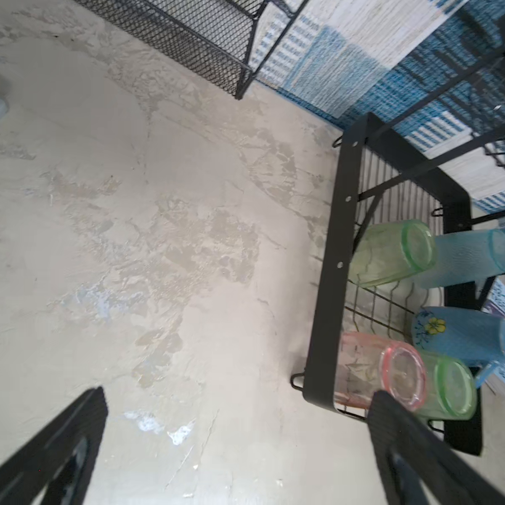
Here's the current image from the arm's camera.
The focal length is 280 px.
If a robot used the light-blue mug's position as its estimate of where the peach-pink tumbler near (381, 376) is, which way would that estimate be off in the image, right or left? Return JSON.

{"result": "right"}

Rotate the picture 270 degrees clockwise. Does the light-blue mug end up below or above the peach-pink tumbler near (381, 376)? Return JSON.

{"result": "above"}

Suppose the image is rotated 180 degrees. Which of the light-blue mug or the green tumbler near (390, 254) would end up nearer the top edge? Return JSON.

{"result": "the light-blue mug"}

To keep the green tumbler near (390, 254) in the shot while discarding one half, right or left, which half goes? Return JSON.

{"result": "left"}

